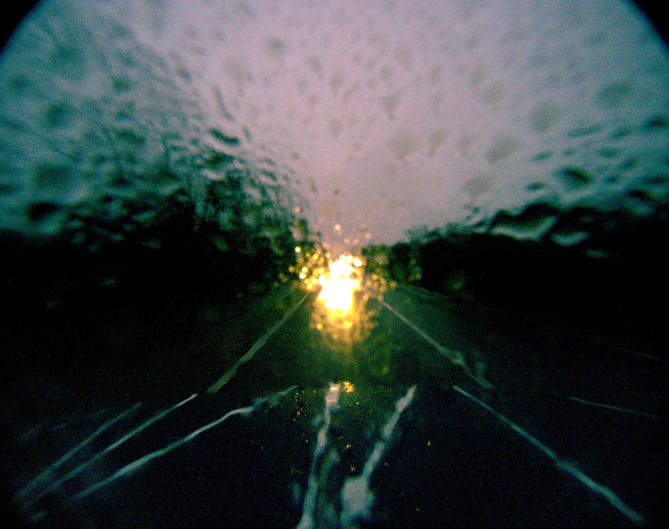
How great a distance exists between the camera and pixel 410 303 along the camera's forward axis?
9.62m

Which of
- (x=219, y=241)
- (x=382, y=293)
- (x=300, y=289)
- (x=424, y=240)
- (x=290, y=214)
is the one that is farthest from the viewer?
(x=290, y=214)

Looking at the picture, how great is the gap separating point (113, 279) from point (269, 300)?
32.5ft

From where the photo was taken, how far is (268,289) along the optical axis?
19214mm

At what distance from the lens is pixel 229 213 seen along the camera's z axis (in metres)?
38.3

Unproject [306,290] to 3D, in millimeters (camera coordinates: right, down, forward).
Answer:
(-2133, 1678, 17111)

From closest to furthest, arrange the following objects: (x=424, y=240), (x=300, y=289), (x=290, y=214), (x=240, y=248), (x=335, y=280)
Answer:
(x=300, y=289) < (x=335, y=280) < (x=240, y=248) < (x=424, y=240) < (x=290, y=214)

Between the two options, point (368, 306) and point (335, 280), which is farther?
point (335, 280)

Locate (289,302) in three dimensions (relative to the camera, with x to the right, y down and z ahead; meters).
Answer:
(-2.35, 1.77, 11.81)

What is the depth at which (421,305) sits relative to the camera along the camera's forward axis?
9.46 meters

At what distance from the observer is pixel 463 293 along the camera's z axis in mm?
18078

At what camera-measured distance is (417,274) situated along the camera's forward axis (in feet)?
90.2

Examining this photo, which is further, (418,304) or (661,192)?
(661,192)

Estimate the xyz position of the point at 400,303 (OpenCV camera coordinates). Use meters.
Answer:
(2.71, 1.52, 9.84)

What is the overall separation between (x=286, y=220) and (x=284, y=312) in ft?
179

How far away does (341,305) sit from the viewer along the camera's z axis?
958 centimetres

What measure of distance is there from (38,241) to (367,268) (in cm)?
6882

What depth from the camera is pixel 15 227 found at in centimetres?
1019

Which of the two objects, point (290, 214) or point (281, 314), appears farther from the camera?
point (290, 214)

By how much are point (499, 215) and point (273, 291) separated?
2809cm

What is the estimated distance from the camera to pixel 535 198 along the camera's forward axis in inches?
906

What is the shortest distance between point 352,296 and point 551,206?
74.0ft

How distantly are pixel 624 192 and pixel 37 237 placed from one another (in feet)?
119
